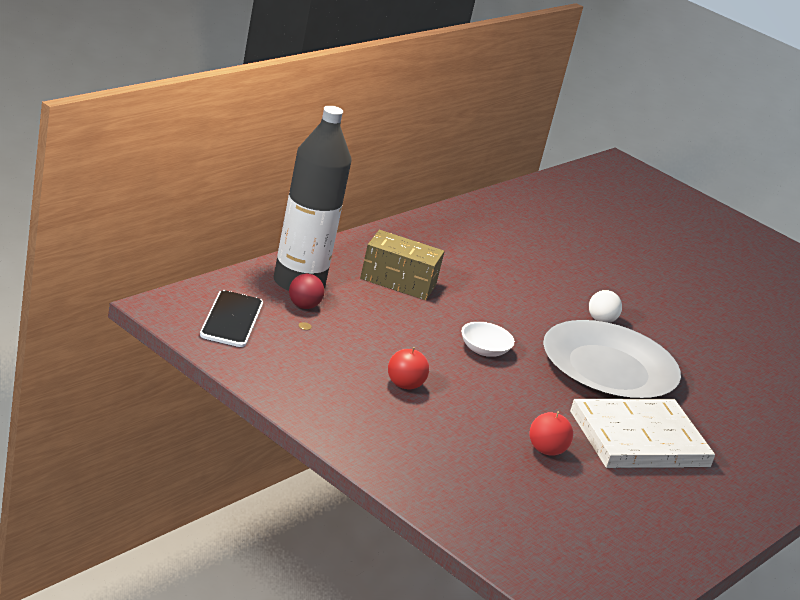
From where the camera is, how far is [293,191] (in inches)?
97.37

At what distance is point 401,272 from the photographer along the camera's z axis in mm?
2597

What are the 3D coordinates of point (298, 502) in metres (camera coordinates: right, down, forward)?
(-0.217, 0.432, 3.308)

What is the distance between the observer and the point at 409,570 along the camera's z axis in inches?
125.48

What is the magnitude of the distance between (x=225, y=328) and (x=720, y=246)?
1.122 m

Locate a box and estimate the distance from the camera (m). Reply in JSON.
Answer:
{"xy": [641, 433], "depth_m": 2.335}

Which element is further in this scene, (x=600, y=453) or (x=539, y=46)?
(x=539, y=46)

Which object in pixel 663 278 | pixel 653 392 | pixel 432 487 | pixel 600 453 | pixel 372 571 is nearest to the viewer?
pixel 432 487

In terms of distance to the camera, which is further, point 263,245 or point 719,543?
point 263,245

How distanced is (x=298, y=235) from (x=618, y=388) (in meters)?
0.568

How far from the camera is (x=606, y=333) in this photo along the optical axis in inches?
102.65

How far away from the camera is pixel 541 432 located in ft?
7.372

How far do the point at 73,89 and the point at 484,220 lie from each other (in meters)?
2.380

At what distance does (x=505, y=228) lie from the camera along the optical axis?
9.553 feet

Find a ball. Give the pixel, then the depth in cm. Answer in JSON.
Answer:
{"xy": [306, 291], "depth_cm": 246.5}

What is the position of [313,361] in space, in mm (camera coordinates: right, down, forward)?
(-132, 94, 2368)

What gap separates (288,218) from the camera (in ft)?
8.190

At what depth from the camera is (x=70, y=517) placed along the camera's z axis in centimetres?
287.5

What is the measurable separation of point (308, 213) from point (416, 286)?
0.807ft
